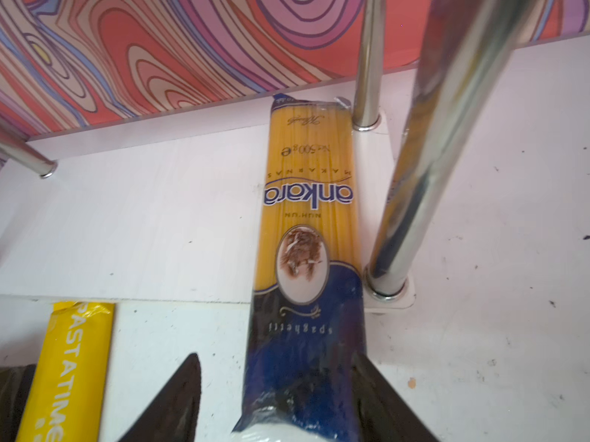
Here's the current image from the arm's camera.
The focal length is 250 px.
The forward offset of the yellow Pastatime spaghetti bag at 62,412 from the gripper's fingertips along the approach axis is three inches.
Seen from the wrist camera, the yellow Pastatime spaghetti bag at 62,412 sits off the gripper axis vertically, at seven inches down.
The lateral move that lines the hand up with the yellow Pastatime spaghetti bag at 62,412 is eight inches to the left.
